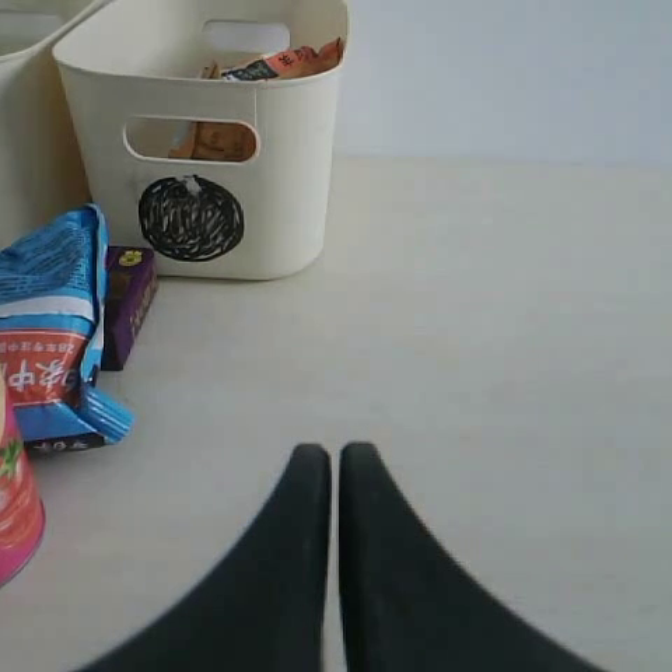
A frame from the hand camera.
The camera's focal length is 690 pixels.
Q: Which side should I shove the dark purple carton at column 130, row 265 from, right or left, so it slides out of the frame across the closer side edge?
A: right
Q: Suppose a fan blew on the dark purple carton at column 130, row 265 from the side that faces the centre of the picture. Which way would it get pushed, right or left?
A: left
